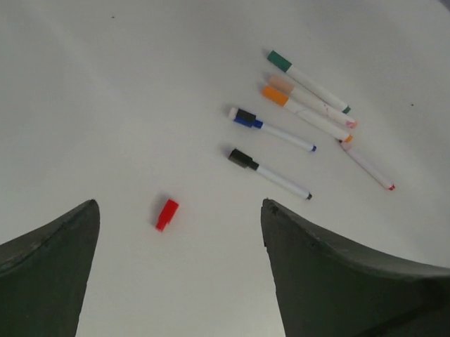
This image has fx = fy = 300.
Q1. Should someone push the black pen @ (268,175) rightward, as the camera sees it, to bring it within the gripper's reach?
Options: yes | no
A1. no

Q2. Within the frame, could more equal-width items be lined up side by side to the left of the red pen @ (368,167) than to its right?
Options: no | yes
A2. yes

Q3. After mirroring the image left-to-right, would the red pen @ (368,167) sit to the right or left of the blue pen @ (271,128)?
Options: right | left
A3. left

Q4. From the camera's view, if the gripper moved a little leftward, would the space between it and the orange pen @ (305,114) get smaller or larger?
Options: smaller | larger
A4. larger

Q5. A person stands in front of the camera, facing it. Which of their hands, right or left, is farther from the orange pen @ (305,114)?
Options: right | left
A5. right

